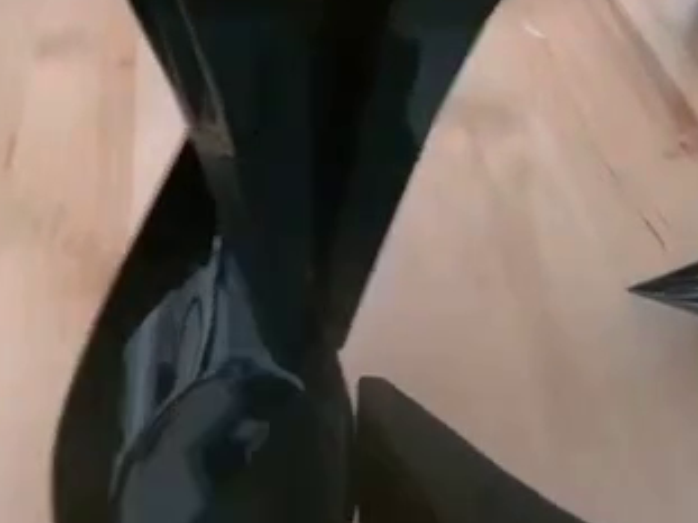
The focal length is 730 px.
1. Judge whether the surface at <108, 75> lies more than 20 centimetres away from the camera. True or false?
true
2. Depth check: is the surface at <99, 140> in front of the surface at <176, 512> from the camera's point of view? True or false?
false
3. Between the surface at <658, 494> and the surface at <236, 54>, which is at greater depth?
the surface at <658, 494>
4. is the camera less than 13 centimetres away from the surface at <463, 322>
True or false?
false
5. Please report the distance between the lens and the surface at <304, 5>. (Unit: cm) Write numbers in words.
nine centimetres
